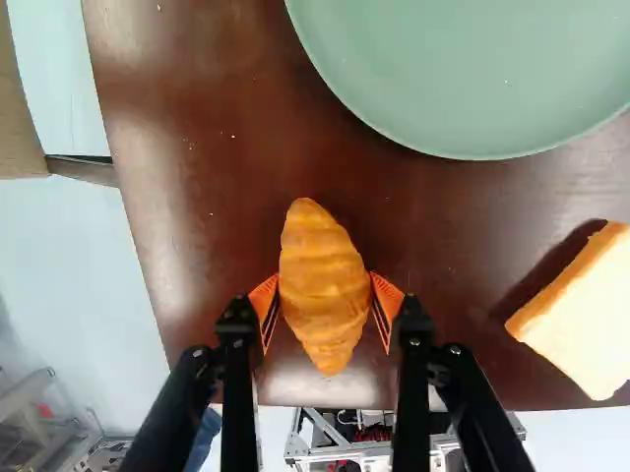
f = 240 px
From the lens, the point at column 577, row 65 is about 13.2 cm away.
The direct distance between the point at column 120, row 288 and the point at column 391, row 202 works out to 141.6 cm.
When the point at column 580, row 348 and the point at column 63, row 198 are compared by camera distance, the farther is the point at column 63, row 198.
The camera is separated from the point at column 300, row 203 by 15.5 cm.
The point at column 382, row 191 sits 17.1 cm from the camera.
